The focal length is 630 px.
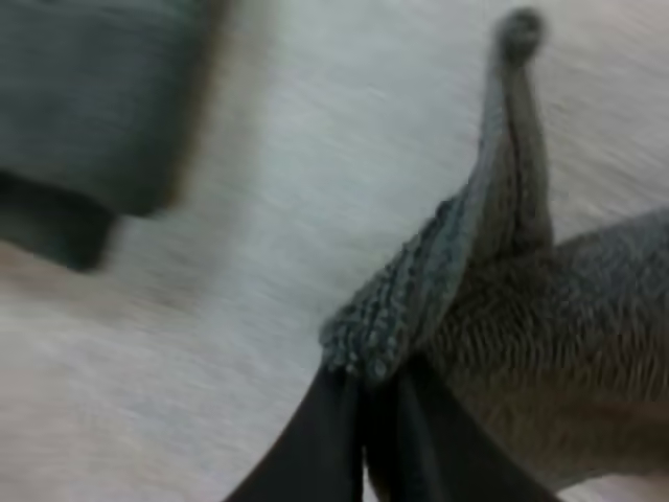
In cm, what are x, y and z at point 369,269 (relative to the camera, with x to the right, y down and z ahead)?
(1.2, 0.4, 28.5)

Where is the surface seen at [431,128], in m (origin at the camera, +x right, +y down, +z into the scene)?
(0.040, -0.059, 0.283)

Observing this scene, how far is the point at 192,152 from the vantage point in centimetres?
30.8

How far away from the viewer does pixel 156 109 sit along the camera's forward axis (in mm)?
285

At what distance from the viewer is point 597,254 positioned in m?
0.251

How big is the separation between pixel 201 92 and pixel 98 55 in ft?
0.164

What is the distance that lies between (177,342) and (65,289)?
0.065 meters

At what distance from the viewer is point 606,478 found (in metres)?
0.247

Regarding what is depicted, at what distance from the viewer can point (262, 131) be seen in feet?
0.988

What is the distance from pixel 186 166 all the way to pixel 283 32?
3.09 inches

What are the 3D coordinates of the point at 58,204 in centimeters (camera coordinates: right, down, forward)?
(-13.0, -2.6, 29.3)

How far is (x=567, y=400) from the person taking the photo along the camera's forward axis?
0.241 m

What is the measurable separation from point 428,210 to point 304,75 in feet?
0.284

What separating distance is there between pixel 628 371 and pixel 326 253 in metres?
0.133

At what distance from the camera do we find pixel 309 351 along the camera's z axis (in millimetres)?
287

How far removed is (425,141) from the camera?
28.3cm

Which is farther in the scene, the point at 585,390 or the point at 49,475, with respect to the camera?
the point at 49,475

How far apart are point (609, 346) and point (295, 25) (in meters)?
0.197

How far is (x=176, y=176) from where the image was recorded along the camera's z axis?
1.009 feet

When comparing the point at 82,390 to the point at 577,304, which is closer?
the point at 577,304

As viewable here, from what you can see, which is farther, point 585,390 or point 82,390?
point 82,390
